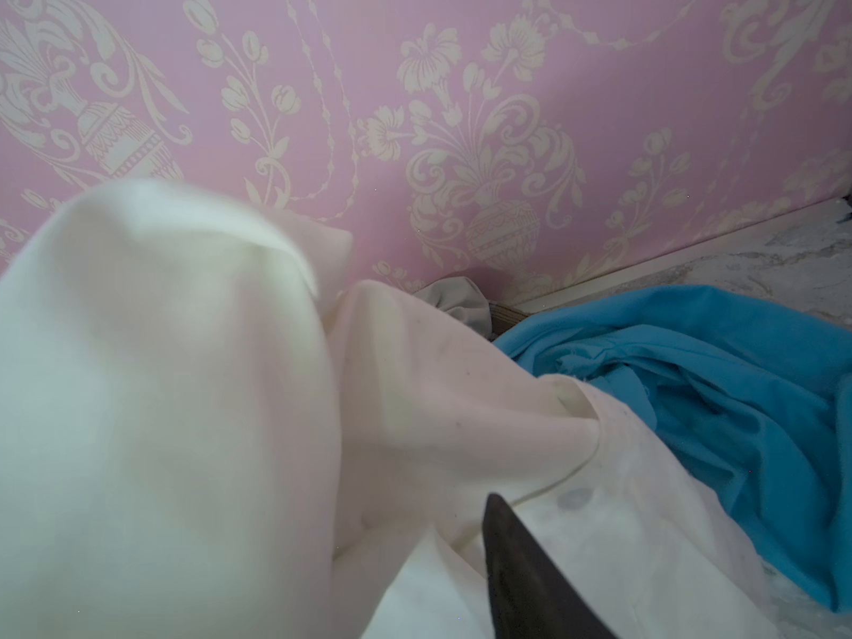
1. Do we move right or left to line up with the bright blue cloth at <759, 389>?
It's right for the bright blue cloth at <759, 389>.
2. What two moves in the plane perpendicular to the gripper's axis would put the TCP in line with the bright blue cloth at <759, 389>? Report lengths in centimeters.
The gripper should go 28.9 centimeters to the right and 8.4 centimeters down.
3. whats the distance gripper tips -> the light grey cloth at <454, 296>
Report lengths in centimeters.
approx 34.5 centimeters
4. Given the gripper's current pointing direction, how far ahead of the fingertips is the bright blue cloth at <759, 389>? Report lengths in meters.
Something like 0.153 meters.
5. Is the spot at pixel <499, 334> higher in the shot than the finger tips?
Yes.
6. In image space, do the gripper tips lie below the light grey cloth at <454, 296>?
Yes.
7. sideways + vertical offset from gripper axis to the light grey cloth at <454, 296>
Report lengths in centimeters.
The sideways and vertical offset from the gripper's axis to the light grey cloth at <454, 296> is 9.1 centimeters to the right and 8.7 centimeters down.
